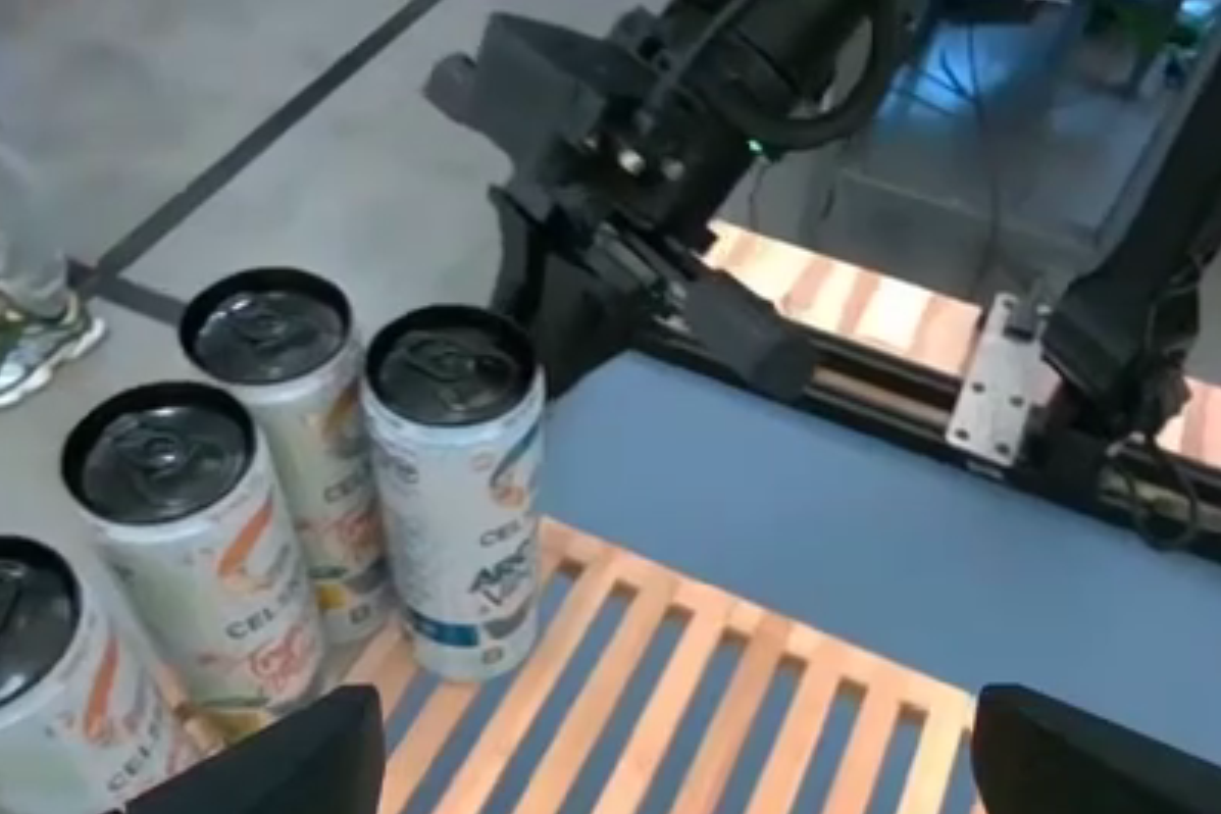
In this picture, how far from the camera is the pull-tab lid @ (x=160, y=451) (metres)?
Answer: The pull-tab lid @ (x=160, y=451) has a depth from the camera of 0.293 metres.
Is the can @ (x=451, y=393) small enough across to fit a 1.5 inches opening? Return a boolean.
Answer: false
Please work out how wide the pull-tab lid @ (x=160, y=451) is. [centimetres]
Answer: The breadth of the pull-tab lid @ (x=160, y=451) is about 5.4 centimetres.
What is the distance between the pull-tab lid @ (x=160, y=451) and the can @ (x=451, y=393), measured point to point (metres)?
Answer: In the real scene, the pull-tab lid @ (x=160, y=451) and the can @ (x=451, y=393) are separated by 0.089 metres, point to point.
